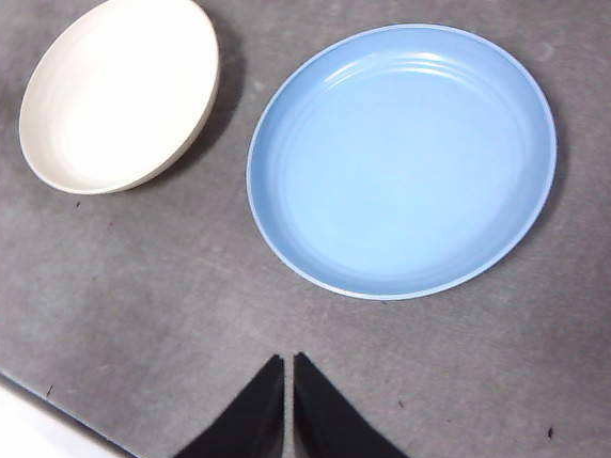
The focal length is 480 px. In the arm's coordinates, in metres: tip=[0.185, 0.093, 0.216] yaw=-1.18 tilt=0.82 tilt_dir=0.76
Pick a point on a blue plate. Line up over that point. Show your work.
Blue plate: at (403, 160)
Where the gripper would land: (400, 415)
Offset right in the image ≈ 0.018 m
Offset up in the image ≈ 0.169 m
Image right, in the arm's axes = (cos(yaw), sin(yaw)) = (cos(-1.18), sin(-1.18)) = (0.381, -0.925)
Image up, in the arm's axes = (-sin(yaw), cos(yaw)) = (0.925, 0.381)
Move = offset right * image right + offset up * image up = 0.018 * (0.381, -0.925) + 0.169 * (0.925, 0.381) = (0.163, 0.048) m
Goal = tip + move = (0.185, 0.093) + (0.163, 0.048) = (0.348, 0.141) m
Length of the move = sqrt(0.163^2 + 0.048^2) = 0.170 m
Already lined up (within 0.02 m)? 0.170 >= 0.02, so no
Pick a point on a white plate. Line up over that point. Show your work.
White plate: at (120, 93)
Where the gripper would land: (400, 415)
Offset right in the image ≈ -0.226 m
Offset up in the image ≈ 0.283 m
Image right, in the arm's axes = (cos(yaw), sin(yaw)) = (cos(-1.18), sin(-1.18)) = (0.381, -0.925)
Image up, in the arm's axes = (-sin(yaw), cos(yaw)) = (0.925, 0.381)
Move = offset right * image right + offset up * image up = -0.226 * (0.381, -0.925) + 0.283 * (0.925, 0.381) = (0.176, 0.317) m
Goal = tip + move = (0.185, 0.093) + (0.176, 0.317) = (0.361, 0.410) m
Length of the move = sqrt(0.176^2 + 0.317^2) = 0.363 m
Already lined up (within 0.02 m)? 0.363 >= 0.02, so no
